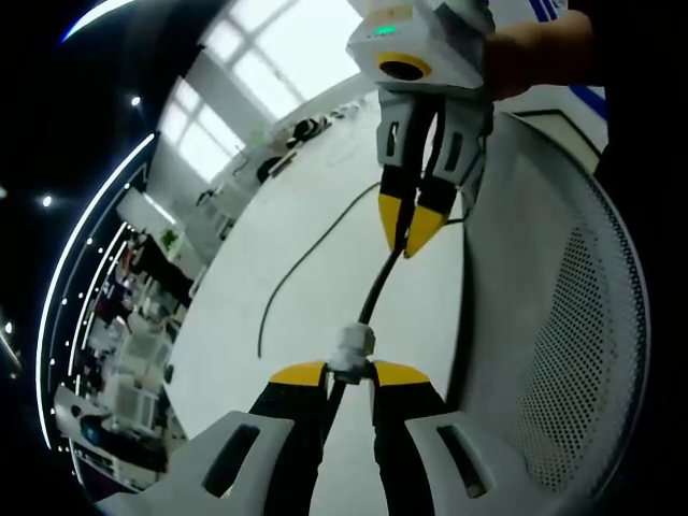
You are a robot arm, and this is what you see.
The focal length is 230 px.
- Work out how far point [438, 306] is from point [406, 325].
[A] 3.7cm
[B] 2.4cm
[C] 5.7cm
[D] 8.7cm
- C
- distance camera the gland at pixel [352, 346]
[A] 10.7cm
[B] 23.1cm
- A
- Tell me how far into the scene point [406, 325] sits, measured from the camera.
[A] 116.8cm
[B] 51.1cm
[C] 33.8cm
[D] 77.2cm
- C
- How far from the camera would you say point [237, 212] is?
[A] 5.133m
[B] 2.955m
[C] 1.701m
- B
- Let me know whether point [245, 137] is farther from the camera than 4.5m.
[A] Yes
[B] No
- B
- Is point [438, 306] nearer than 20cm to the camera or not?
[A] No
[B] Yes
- A
